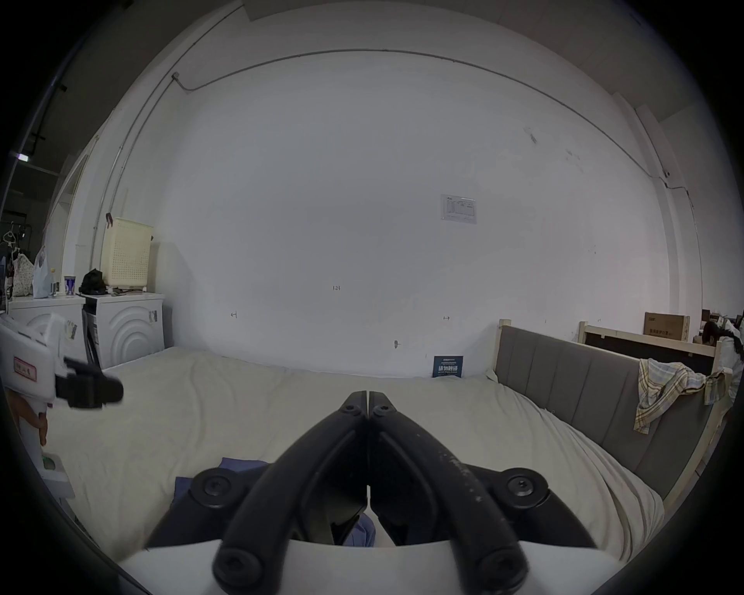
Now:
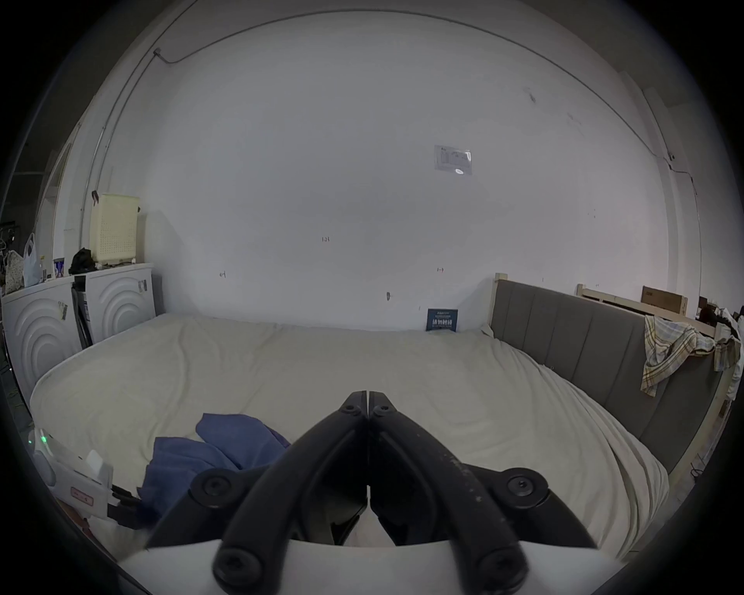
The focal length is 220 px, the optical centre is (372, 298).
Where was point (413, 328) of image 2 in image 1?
[419, 375]
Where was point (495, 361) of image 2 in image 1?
[499, 407]
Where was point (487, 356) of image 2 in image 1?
[491, 402]
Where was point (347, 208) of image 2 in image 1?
[358, 258]
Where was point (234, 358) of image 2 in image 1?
[248, 403]
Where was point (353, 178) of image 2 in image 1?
[364, 228]
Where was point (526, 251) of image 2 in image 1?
[528, 294]
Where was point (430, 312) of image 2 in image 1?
[436, 358]
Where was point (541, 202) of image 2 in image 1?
[542, 245]
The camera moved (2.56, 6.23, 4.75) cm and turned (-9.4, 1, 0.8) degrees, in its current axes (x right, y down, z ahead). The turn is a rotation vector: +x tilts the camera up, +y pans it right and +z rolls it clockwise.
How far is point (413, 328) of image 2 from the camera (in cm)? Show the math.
Same point in image 1: (419, 375)
Lens distortion: small
Corrected for the turn = (419, 375) rotated by (9.4, -1, -0.8) degrees = (414, 336)
Shift in y = 336 - 328 = 8 px, too small to triangulate
Depth by eye ≈ 117.8 cm
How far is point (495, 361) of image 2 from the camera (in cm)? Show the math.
Same point in image 1: (499, 407)
Lens distortion: too large to triangulate
Depth by eye ≈ 71.6 cm
